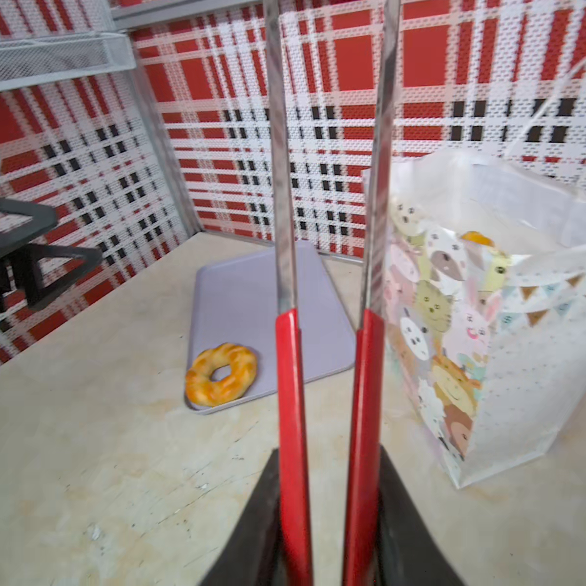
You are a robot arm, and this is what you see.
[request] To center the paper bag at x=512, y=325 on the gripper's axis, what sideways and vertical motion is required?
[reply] right by 131 millimeters, down by 38 millimeters
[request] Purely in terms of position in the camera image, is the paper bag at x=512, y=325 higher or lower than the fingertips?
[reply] higher
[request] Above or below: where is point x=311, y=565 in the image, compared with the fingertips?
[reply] below
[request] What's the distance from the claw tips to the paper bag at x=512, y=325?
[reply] 188 millimeters
